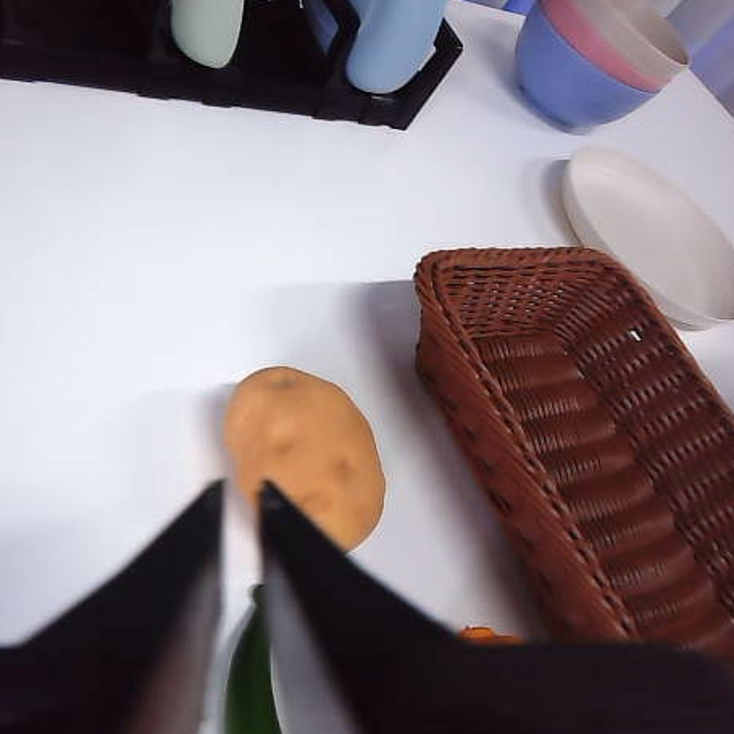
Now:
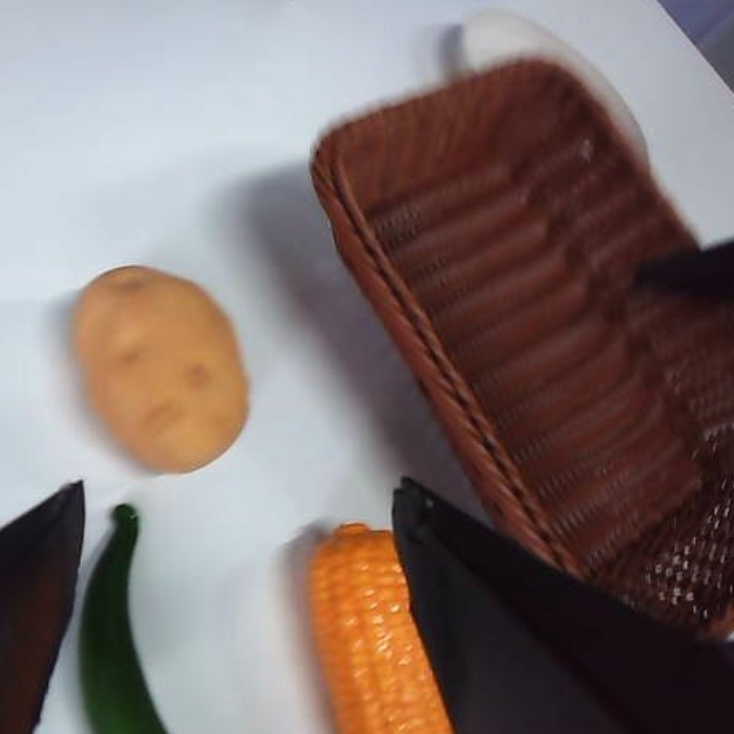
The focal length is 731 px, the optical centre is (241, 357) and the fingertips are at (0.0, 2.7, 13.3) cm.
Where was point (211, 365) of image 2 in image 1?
[355, 461]
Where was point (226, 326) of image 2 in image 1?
[367, 427]
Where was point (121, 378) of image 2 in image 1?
[275, 466]
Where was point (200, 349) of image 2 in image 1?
[345, 445]
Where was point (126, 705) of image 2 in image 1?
out of view
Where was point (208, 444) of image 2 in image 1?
[351, 533]
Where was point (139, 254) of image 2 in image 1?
[284, 356]
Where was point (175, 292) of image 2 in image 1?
[323, 393]
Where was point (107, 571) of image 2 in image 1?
[251, 644]
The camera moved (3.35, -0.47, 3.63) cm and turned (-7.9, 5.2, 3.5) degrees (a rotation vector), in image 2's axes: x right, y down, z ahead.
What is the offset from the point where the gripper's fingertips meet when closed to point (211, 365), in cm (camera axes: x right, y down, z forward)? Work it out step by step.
Match in image 1: (355, 461)
Lens distortion: small
With the camera's turn undone = (355, 461) rotated by (7.9, -5.2, -3.5) degrees = (290, 354)
Disparity in x = 290 - 211 = 79 px
Pixels from centre = 290 - 241 = 49 px
Depth = (focal length · move right - pixels from centre · move ahead) / disparity = (731 · 3.35 - 49 · 3.63) / 79 = (2448.85 - 177.87) / 79 = 2270.98 / 79 = 28.7 cm
Right of the camera = (x - centre x) · depth / focal length = (211 - 241) · 28.7 / 731 = -1.2 cm
Down from the camera = (y - centre y) · depth / focal length = (365 - 357) · 28.7 / 731 = 0.3 cm
From the fingertips = (right, down, depth) - fingertips = (-1.2, 0.3, 28.7) - (0.0, 2.7, 13.3) = (-1.2, -2.4, 15.4) cm
If I closed now, would that point be between the fingertips? no
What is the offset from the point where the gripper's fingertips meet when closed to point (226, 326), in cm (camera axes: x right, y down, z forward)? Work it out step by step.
Match in image 1: (367, 427)
Lens distortion: small
With the camera's turn undone = (367, 427) rotated by (7.9, -5.2, -3.5) degrees = (300, 320)
Disparity in x = 300 - 226 = 74 px
Pixels from centre = 300 - 241 = 59 px
Depth = (focal length · move right - pixels from centre · move ahead) / disparity = (731 · 3.35 - 59 · 3.63) / 74 = (2448.85 - 214.17) / 74 = 2234.68 / 74 = 30.2 cm
Right of the camera = (x - centre x) · depth / focal length = (226 - 241) · 30.2 / 731 = -0.6 cm
Down from the camera = (y - centre y) · depth / focal length = (326 - 357) · 30.2 / 731 = -1.3 cm
From the fingertips = (right, down, depth) - fingertips = (-0.6, -1.3, 30.2) - (0.0, 2.7, 13.3) = (-0.6, -4.0, 16.9) cm
If I closed now, would that point be between the fingertips? no
